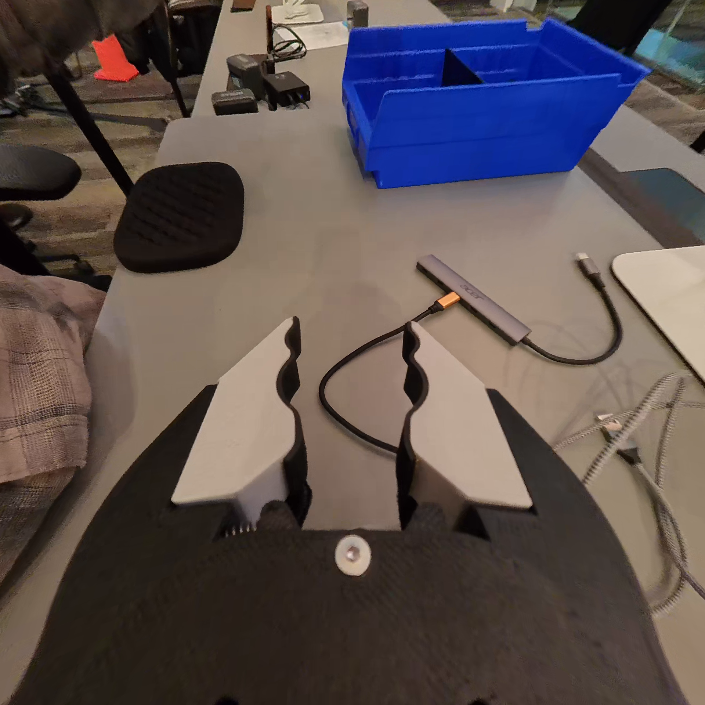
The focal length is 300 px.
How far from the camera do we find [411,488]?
75mm

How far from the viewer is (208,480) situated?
0.065 m

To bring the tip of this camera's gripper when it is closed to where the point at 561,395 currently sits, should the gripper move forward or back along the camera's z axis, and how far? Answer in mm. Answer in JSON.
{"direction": "forward", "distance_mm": 78}

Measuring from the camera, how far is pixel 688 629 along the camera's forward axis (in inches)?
6.28

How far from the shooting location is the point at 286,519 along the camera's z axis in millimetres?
58

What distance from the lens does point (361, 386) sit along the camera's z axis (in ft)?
0.774

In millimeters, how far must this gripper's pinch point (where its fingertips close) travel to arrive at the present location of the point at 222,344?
154

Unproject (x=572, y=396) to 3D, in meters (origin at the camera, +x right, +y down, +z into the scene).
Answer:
(0.171, 0.034, 0.230)

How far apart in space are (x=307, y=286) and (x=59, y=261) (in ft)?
5.611

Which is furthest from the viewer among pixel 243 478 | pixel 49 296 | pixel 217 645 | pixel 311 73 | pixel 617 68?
pixel 311 73

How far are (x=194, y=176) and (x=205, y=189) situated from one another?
3.5cm

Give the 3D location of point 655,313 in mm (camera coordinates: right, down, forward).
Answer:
(271, -35, 265)

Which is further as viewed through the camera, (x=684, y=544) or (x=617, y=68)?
(x=617, y=68)

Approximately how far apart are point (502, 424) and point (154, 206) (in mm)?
408

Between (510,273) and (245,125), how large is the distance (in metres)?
0.468

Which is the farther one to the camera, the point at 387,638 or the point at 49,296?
the point at 49,296

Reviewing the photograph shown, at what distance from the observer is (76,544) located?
0.181 meters

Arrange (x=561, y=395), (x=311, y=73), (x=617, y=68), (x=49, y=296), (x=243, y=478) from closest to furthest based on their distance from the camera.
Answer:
(x=243, y=478) → (x=561, y=395) → (x=49, y=296) → (x=617, y=68) → (x=311, y=73)

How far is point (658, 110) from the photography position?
213.2 centimetres

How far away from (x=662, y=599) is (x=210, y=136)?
675 millimetres

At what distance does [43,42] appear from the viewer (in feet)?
0.857

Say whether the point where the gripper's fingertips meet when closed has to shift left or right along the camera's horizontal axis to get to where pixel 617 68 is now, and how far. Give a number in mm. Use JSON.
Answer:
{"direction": "right", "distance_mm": 295}

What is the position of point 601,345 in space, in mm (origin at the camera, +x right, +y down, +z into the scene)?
(214, -6, 254)

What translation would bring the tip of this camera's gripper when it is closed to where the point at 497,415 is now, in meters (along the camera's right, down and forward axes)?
(0.040, 0.033, -0.070)

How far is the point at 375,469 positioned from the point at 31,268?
602 mm

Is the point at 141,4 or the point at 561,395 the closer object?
the point at 561,395

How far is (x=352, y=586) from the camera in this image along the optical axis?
4.6 centimetres
